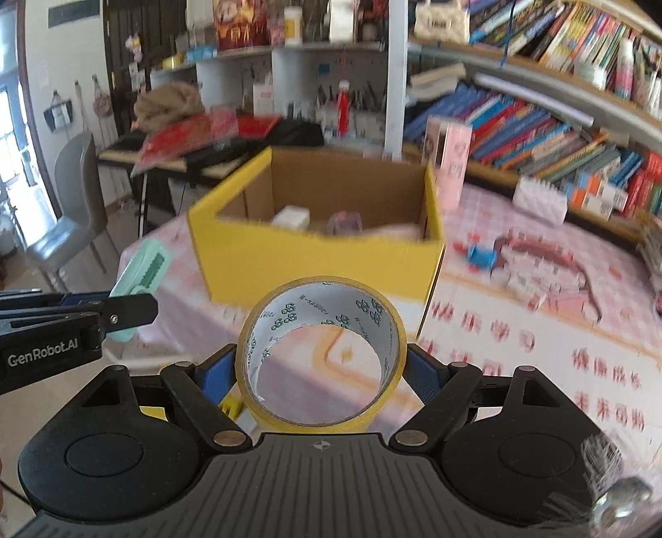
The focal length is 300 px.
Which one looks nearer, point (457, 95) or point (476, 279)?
point (476, 279)

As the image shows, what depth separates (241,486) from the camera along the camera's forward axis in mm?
42

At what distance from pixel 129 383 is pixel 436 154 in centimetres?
51.9

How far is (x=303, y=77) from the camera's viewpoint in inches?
35.65

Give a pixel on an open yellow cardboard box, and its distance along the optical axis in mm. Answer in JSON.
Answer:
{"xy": [290, 256], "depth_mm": 275}

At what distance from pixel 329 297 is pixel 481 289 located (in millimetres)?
286

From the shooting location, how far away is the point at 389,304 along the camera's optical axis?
0.480 feet

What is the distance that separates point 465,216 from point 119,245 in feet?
6.80

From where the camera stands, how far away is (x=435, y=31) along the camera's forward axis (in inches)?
18.72

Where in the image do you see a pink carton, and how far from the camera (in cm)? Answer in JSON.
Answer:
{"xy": [449, 161], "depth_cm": 46.1}

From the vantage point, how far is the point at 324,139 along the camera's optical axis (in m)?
0.85

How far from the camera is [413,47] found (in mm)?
571

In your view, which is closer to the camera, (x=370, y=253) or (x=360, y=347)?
(x=370, y=253)

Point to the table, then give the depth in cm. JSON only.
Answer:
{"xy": [538, 331], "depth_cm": 30.2}

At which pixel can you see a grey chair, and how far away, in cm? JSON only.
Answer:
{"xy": [70, 214], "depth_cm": 118.1}

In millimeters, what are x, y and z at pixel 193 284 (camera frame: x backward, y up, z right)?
(-374, -12, -162)

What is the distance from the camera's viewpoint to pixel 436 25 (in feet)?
1.52

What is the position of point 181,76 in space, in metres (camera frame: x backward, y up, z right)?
(-1.066, 0.883, -0.610)

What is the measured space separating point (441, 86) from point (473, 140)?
0.508 ft

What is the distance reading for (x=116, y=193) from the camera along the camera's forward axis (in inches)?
87.66

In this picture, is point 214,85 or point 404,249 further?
point 214,85
